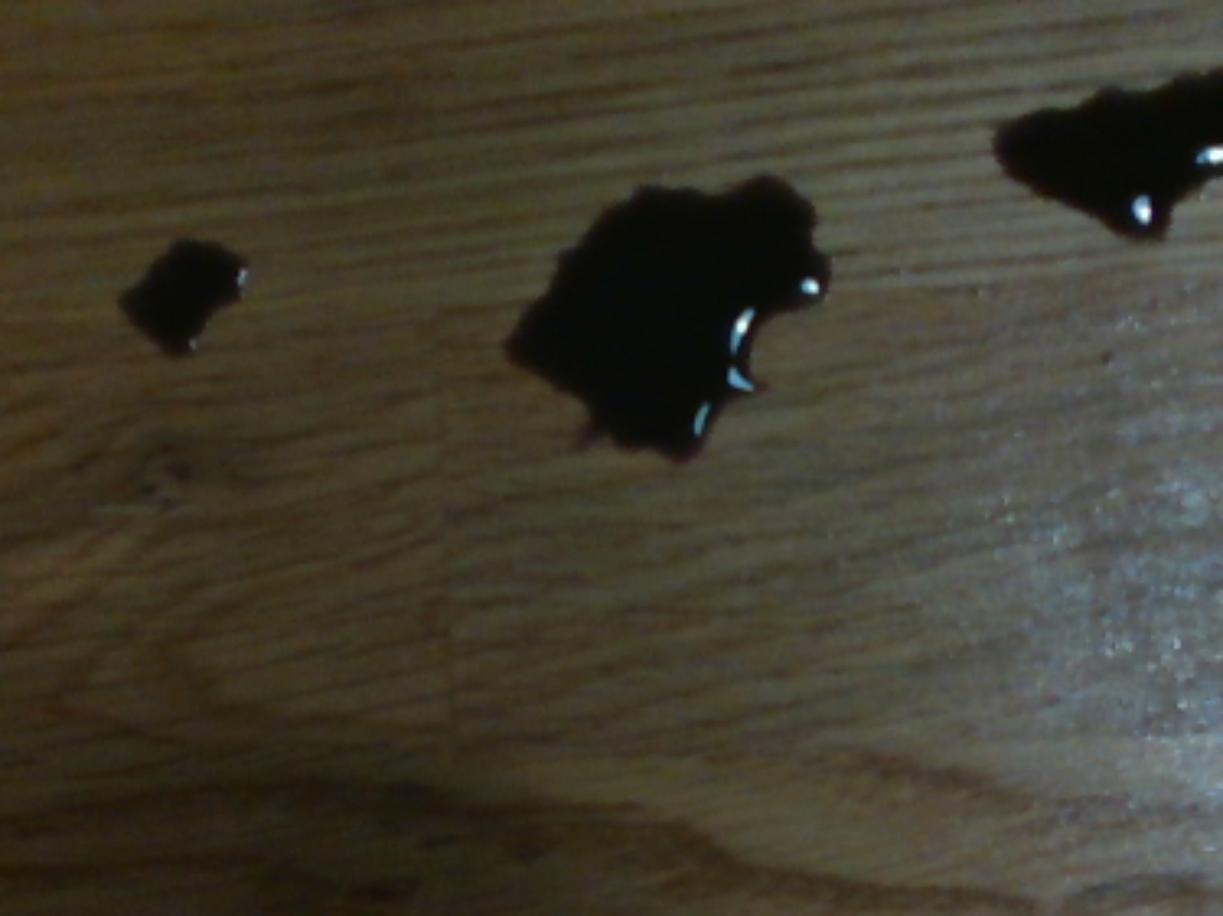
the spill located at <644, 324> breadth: 2.4 cm
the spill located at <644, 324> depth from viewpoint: 22.6 cm
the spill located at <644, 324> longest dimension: 3.4 cm
